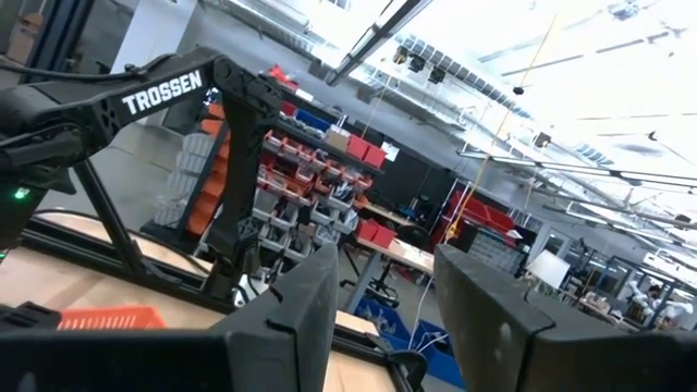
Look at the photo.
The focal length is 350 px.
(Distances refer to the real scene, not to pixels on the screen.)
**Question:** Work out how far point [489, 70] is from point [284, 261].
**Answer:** about 3.498 meters

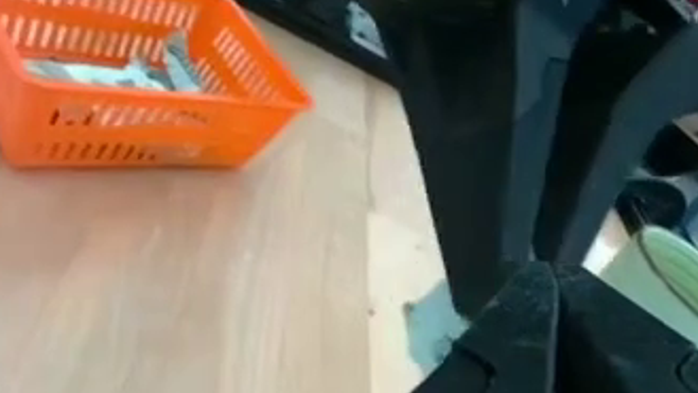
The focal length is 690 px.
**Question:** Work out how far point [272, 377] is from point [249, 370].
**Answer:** about 0.011 meters

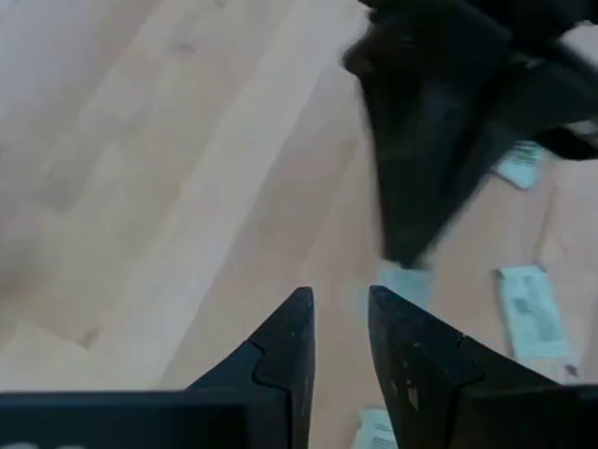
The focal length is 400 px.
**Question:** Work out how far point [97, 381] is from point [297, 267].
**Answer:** about 0.135 meters

